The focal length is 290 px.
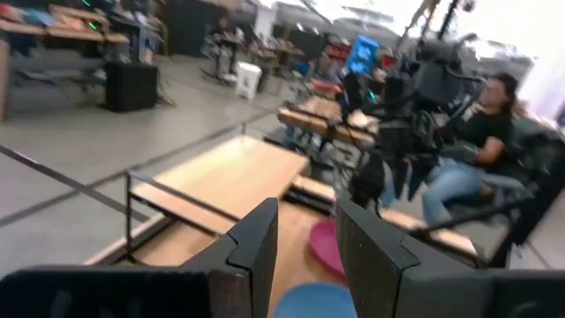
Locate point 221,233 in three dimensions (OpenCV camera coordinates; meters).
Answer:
(-0.089, 0.102, 0.403)

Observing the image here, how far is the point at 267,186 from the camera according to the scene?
56.3 cm

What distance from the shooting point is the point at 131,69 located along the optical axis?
10.964 feet

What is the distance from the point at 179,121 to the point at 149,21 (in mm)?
1584

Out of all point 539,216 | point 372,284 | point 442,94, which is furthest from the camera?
point 539,216

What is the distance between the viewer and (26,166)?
6.835 ft

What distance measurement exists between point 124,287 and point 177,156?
2.963 m

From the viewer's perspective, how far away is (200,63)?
578.4 centimetres

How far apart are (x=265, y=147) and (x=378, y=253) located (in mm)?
693

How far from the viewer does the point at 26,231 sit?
155.6cm

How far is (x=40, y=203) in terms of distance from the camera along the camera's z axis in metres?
1.780

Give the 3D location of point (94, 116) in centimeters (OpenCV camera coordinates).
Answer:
(-214.0, -51.1, 320.2)

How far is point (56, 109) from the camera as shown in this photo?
3109 mm

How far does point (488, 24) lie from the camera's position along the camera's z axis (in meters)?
3.796

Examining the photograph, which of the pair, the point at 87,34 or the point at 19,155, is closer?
the point at 19,155

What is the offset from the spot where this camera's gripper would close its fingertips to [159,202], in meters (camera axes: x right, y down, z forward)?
(-0.200, 0.044, 0.323)

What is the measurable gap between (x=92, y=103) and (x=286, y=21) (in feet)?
10.939

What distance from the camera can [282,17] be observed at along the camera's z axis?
501.1cm

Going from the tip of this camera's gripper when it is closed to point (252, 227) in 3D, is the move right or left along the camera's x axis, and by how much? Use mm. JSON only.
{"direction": "left", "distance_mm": 19}

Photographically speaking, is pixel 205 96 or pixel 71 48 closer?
pixel 71 48

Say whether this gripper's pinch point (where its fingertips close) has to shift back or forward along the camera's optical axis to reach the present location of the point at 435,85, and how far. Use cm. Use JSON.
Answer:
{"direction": "forward", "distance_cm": 29.9}

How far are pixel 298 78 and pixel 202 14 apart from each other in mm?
2155

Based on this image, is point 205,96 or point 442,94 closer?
point 442,94

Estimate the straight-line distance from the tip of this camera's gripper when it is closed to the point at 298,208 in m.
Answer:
0.706

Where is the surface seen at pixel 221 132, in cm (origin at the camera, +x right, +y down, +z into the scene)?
(-81.4, -37.8, 368.9)

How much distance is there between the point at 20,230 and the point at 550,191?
2253 millimetres

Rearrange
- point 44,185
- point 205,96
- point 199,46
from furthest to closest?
point 199,46 → point 205,96 → point 44,185
